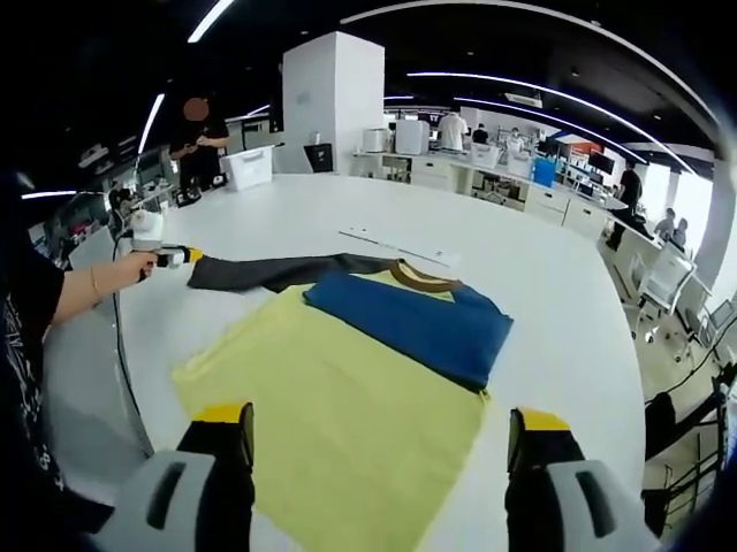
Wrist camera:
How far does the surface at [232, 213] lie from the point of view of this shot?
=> 79.3 centimetres.
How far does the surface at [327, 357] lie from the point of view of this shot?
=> 29.1 centimetres.
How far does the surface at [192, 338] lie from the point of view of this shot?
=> 30.1 centimetres.
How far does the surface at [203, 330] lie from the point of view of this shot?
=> 31.7 centimetres.
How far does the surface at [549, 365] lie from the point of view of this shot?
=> 27.2 centimetres.
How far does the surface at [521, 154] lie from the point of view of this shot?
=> 165.0 centimetres.
